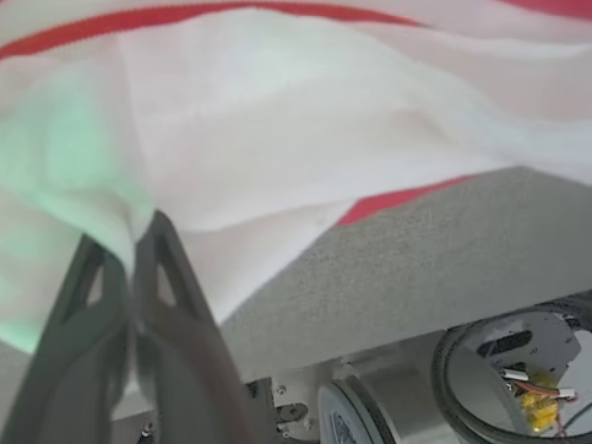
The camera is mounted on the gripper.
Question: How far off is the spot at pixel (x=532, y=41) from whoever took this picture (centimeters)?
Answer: around 17 centimeters

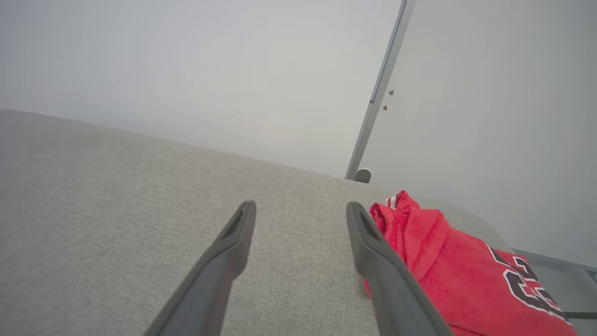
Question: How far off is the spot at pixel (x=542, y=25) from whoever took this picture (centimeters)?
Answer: around 46 centimeters

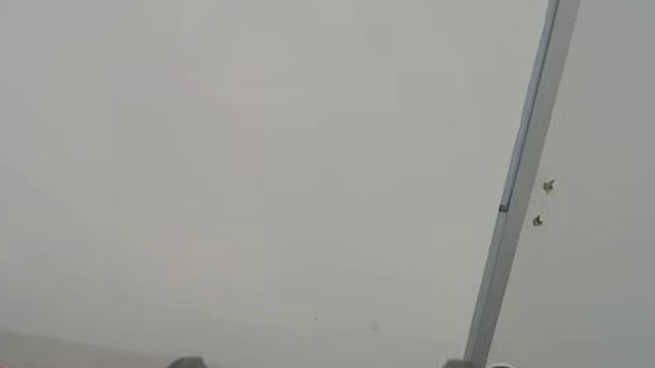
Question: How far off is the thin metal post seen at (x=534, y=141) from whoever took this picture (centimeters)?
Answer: around 59 centimeters

